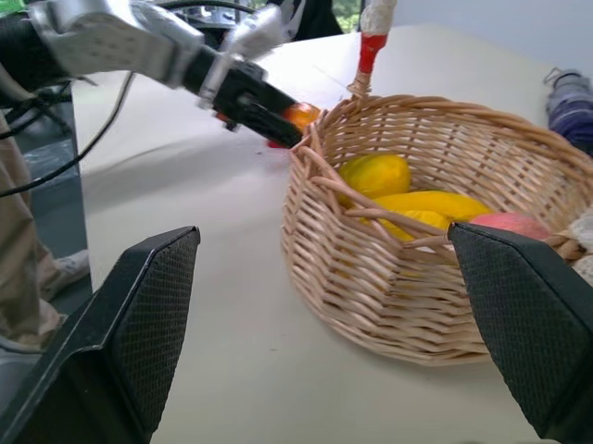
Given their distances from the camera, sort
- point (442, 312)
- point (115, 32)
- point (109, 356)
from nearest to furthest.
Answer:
point (109, 356) → point (442, 312) → point (115, 32)

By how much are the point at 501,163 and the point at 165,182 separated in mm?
303

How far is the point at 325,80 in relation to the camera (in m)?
0.576

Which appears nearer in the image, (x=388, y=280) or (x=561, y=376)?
(x=561, y=376)

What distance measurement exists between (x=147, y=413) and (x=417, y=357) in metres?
0.178

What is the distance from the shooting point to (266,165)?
1.268 ft

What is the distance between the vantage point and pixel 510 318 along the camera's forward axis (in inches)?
2.97

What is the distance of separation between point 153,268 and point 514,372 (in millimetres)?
75

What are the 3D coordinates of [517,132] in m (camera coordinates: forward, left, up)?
(0.276, -0.171, 0.067)

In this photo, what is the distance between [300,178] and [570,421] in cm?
17.0

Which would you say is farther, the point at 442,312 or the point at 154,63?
the point at 154,63

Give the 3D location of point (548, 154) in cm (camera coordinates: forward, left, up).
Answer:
(26.0, -18.4, 4.8)

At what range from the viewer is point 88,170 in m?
0.380

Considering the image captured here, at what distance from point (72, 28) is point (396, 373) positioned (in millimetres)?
328

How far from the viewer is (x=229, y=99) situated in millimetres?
325

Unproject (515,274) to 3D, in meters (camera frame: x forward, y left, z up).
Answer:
(0.074, -0.045, -0.011)

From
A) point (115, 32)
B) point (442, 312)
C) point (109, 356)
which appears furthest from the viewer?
point (115, 32)

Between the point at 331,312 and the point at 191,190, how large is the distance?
0.196 metres

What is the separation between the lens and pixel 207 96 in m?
0.318

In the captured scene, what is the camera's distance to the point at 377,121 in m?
0.300

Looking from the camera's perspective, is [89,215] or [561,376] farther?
[89,215]

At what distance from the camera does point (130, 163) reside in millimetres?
388

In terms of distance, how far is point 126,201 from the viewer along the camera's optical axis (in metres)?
0.344
